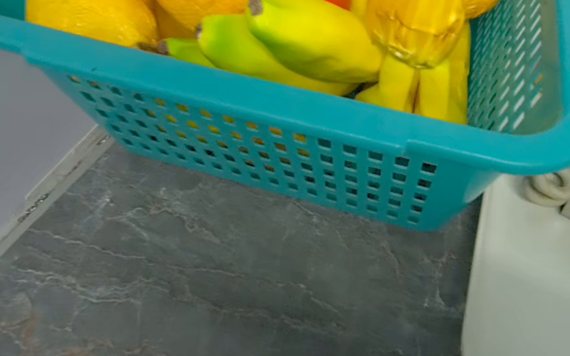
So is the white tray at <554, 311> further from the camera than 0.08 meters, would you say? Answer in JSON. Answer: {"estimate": true}
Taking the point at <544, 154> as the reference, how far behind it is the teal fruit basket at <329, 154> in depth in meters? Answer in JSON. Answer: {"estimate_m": 0.058}
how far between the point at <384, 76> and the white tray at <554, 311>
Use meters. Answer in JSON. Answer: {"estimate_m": 0.130}
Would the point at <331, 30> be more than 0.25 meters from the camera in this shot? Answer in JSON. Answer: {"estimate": false}
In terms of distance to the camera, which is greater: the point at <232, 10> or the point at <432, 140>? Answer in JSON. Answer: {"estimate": "point at <232, 10>"}
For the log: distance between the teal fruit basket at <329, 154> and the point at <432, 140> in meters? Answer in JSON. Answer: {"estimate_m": 0.058}
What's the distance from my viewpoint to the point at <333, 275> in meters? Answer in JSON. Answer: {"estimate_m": 0.223}
